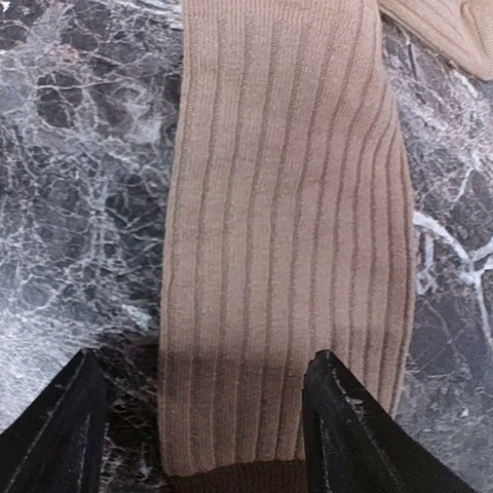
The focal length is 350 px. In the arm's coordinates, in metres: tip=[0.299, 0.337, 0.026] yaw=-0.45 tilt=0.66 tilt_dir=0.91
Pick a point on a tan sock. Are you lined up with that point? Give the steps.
Tan sock: at (288, 249)
Where the gripper would land if it went straight down: (197, 359)
Error right in the image ~ 0.026 m
Error up in the image ~ 0.031 m
Image right, in the arm's axes = (cos(yaw), sin(yaw)) = (cos(-0.45), sin(-0.45)) = (0.900, -0.435)
Image up, in the arm's axes = (-sin(yaw), cos(yaw)) = (0.435, 0.900)
Move = error right * image right + error up * image up = 0.026 * (0.900, -0.435) + 0.031 * (0.435, 0.900) = (0.037, 0.017) m
Target = tip + move = (0.299, 0.337) + (0.037, 0.017) = (0.336, 0.354) m
Length of the move = sqrt(0.037**2 + 0.017**2) = 0.041 m
Lined up (within 0.02 m)? 0.041 >= 0.02, so no
